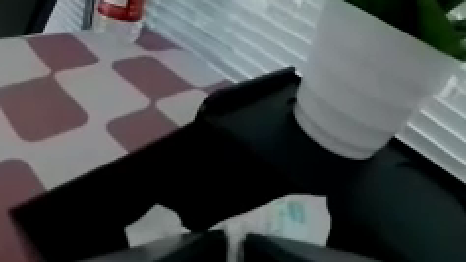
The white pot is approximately 8.1 cm in width.
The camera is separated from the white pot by 17.4 cm.
